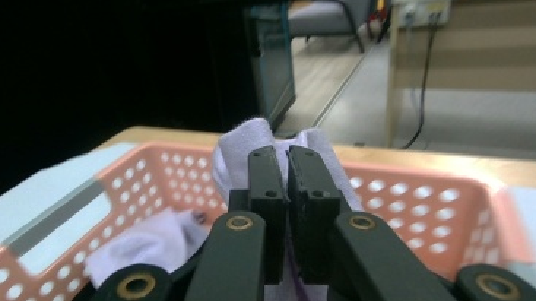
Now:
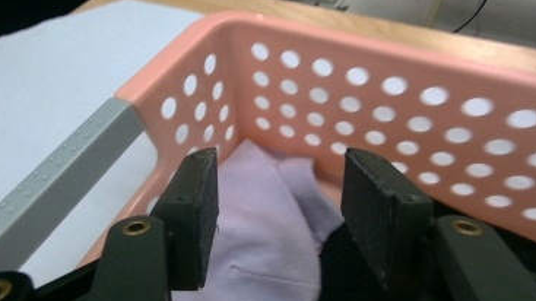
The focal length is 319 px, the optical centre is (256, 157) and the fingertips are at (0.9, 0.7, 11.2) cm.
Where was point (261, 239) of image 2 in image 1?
[155, 241]
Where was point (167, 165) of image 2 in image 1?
[116, 212]
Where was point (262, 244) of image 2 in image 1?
[154, 243]
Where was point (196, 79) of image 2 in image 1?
[132, 170]
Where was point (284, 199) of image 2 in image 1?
[173, 226]
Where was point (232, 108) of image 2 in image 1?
[158, 188]
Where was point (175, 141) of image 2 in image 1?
[121, 200]
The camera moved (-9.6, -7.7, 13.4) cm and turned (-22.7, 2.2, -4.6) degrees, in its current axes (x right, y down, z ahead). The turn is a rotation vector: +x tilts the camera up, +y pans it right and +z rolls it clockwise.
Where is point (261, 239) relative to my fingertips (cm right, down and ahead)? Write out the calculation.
Match in image 1: (155, 241)
Lens distortion: small
Without the rotation = (155, 241) rotated by (22.7, -2.2, 4.6) degrees = (142, 104)
Parallax in y = 104 - 239 = -135 px
Pixels from centre = 104 - 157 = -53 px
Depth = (focal length × move down - pixels from centre × move ahead) / parallax = (319 × (-7.7) - (-53) × 13.4) / (-135) = (-2456.3 - (-710.2)) / (-135) = -1746.1 / (-135) = 12.9 cm
Right of the camera = (x - centre x) × depth / focal length = (261 - 256) × 12.9 / 319 = 0.2 cm
Down from the camera = (y - centre y) × depth / focal length = (239 - 157) × 12.9 / 319 = 3.3 cm
Offset = (right, down, depth) - fingertips = (0.2, 3.3, 12.9) - (0.9, 0.7, 11.2) = (-0.7, 2.6, 1.7) cm
If I closed now, would that point be between the fingertips? no
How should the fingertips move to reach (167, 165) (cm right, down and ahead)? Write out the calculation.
Match in image 1: (116, 212)
Lens distortion: small
Without the rotation = (116, 212) rotated by (22.7, -2.2, 4.6) degrees = (99, 71)
Parallax in y = 71 - 165 = -94 px
Pixels from centre = 71 - 157 = -86 px
Depth = (focal length × move down - pixels from centre × move ahead) / parallax = (319 × (-7.7) - (-86) × 13.4) / (-94) = (-2456.3 - (-1152.4)) / (-94) = -1303.9 / (-94) = 13.9 cm
Right of the camera = (x - centre x) × depth / focal length = (167 - 256) × 13.9 / 319 = -3.9 cm
Down from the camera = (y - centre y) × depth / focal length = (165 - 157) × 13.9 / 319 = 0.3 cm
Offset = (right, down, depth) - fingertips = (-3.9, 0.3, 13.9) - (0.9, 0.7, 11.2) = (-4.8, -0.4, 2.7) cm
If I closed now, would that point be between the fingertips? no
